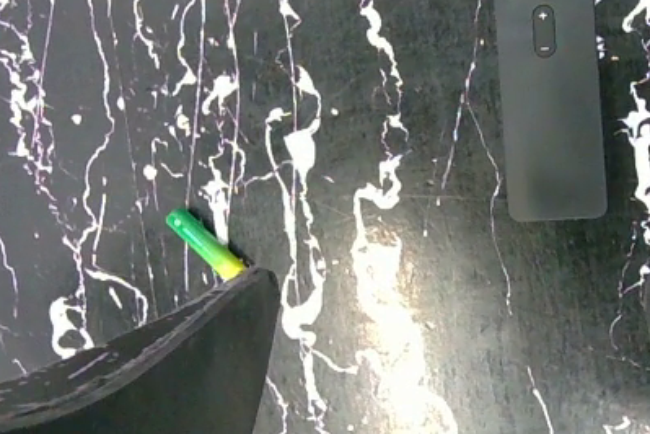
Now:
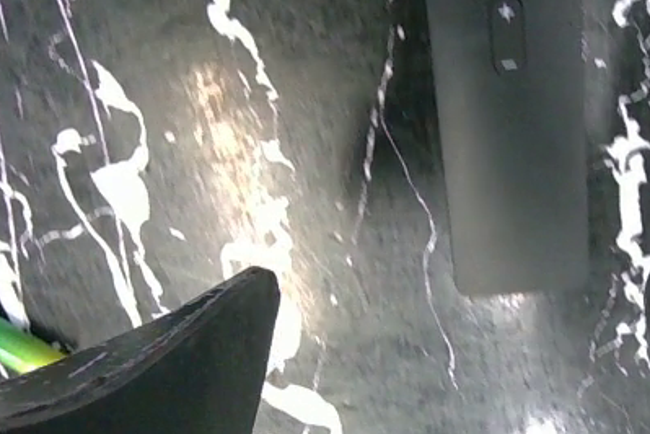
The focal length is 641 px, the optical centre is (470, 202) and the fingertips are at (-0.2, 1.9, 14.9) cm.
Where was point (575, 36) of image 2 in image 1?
[591, 33]
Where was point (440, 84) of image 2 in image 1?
[501, 66]
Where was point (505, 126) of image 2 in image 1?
[543, 94]
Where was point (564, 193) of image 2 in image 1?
[585, 141]
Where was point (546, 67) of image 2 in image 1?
[570, 53]
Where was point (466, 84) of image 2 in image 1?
[517, 64]
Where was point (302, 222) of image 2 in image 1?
[409, 172]
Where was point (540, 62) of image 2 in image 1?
[566, 49]
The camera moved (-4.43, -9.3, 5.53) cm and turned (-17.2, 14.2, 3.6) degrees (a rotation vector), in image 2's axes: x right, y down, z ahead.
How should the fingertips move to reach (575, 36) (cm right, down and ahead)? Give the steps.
In image 1: (591, 33)
Lens distortion: small
Without the rotation = (591, 33) rotated by (17.2, -14.2, -3.6) degrees = (416, -198)
Shift in y = -198 - 36 = -234 px
Pixels from centre = -198 - 202 = -400 px
Depth = (focal length × move down - pixels from centre × move ahead) / shift = (641 × (-9.3) - (-400) × 5.53) / (-234) = (-5961.3 - (-2212)) / (-234) = -3749.3 / (-234) = 16.0 cm
Right of the camera = (x - centre x) × depth / focal length = (575 - 470) × 16.0 / 641 = 2.6 cm
Down from the camera = (y - centre y) × depth / focal length = (36 - 202) × 16.0 / 641 = -4.1 cm
From the fingertips = (right, down, depth) - fingertips = (2.6, -4.1, 16.0) - (-0.2, 1.9, 14.9) = (2.8, -6.0, 1.1) cm
Between the fingers? no
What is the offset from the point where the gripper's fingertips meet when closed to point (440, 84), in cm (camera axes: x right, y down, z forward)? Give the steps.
In image 1: (501, 66)
Lens distortion: small
Without the rotation = (501, 66) rotated by (17.2, -14.2, -3.6) degrees = (316, -159)
Shift in y = -159 - 84 = -243 px
Pixels from centre = -159 - 202 = -361 px
Depth = (focal length × move down - pixels from centre × move ahead) / shift = (641 × (-9.3) - (-361) × 5.53) / (-243) = (-5961.3 - (-1996.33)) / (-243) = -3964.97 / (-243) = 16.3 cm
Right of the camera = (x - centre x) × depth / focal length = (440 - 470) × 16.3 / 641 = -0.8 cm
Down from the camera = (y - centre y) × depth / focal length = (84 - 202) × 16.3 / 641 = -3.0 cm
From the fingertips = (right, down, depth) - fingertips = (-0.8, -3.0, 16.3) - (-0.2, 1.9, 14.9) = (-0.6, -4.9, 1.4) cm
Between the fingers? no
